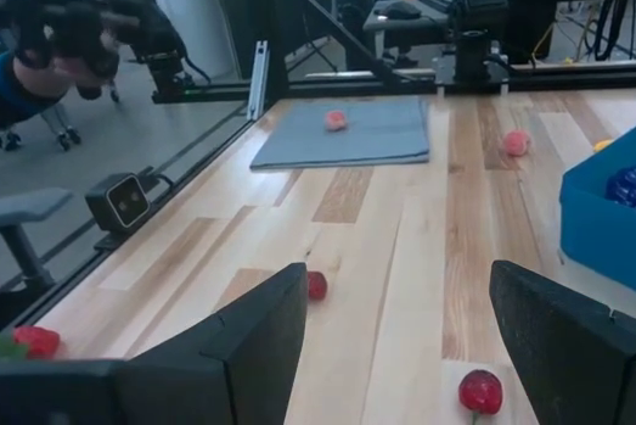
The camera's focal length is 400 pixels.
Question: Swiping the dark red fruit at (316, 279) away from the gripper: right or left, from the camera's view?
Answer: left

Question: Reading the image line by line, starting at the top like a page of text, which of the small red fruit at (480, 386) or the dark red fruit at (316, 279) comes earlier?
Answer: the dark red fruit

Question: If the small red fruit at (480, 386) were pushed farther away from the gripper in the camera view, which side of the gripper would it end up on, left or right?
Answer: right

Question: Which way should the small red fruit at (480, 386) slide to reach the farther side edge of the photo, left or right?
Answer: left

